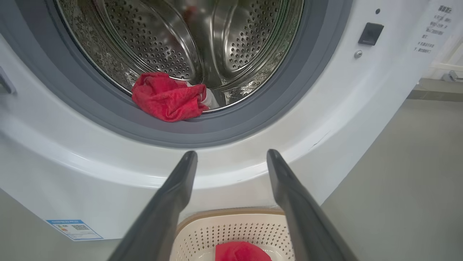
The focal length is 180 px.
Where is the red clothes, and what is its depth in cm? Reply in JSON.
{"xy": [166, 97], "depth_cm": 26.5}
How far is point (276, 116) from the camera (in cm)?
24.7
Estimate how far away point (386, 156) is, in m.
0.694
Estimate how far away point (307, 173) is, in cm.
32.2
